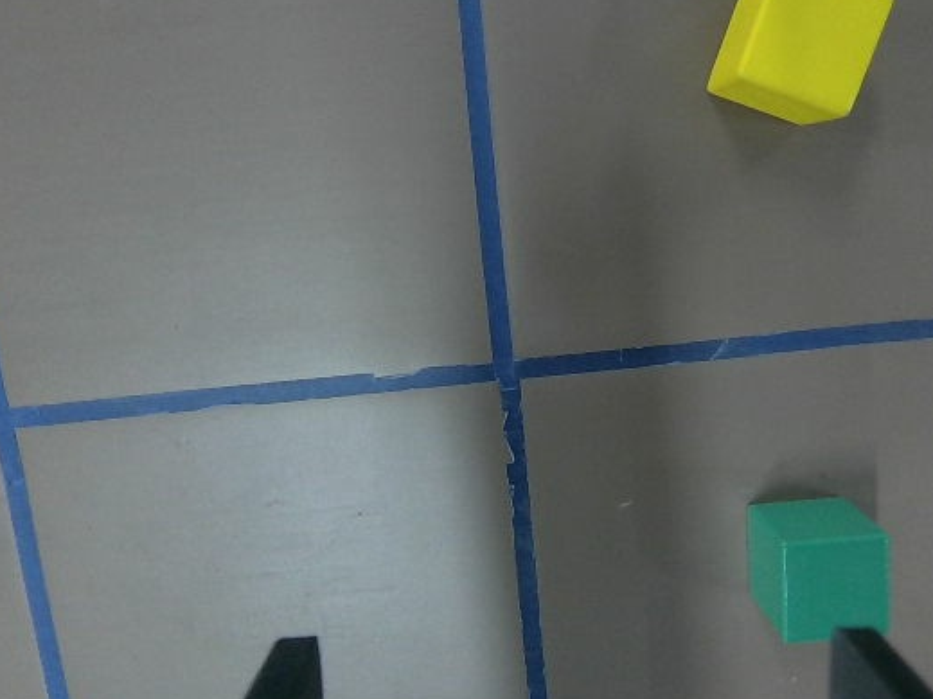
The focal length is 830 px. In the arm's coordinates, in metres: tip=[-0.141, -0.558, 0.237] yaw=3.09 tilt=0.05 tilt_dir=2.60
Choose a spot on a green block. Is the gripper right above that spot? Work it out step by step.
Green block: pixel (817, 554)
Going straight down, the gripper lands at: (511, 403)
Error right in the picture ≈ 0.130 m
Error up in the picture ≈ -0.061 m
Picture right, in the arm's axes = (cos(yaw), sin(yaw)) = (cos(3.09), sin(3.09)) = (-0.999, 0.052)
Picture up, in the arm's axes = (-sin(yaw), cos(yaw)) = (-0.052, -0.999)
Move = error right × picture right + error up × picture up = 0.130 × (-0.999, 0.052) + (-0.061) × (-0.052, -0.999) = (-0.127, 0.068) m
Target = tip + move = (-0.141, -0.558) + (-0.127, 0.068) = (-0.268, -0.490) m
Distance to move = √((-0.127)² + 0.068²) = 0.144 m
Lined up (within 0.02 m)? 0.144 ≥ 0.02, so no
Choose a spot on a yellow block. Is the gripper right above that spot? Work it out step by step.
Yellow block: pixel (806, 29)
Going straight down, the gripper lands at: (511, 403)
Error right in the picture ≈ 0.117 m
Error up in the picture ≈ 0.157 m
Picture right, in the arm's axes = (cos(yaw), sin(yaw)) = (cos(3.09), sin(3.09)) = (-0.999, 0.052)
Picture up, in the arm's axes = (-sin(yaw), cos(yaw)) = (-0.052, -0.999)
Move = error right × picture right + error up × picture up = 0.117 × (-0.999, 0.052) + 0.157 × (-0.052, -0.999) = (-0.125, -0.151) m
Target = tip + move = (-0.141, -0.558) + (-0.125, -0.151) = (-0.266, -0.709) m
Distance to move = √((-0.125)² + (-0.151)²) = 0.196 m
Lined up (within 0.02 m)? 0.196 ≥ 0.02, so no
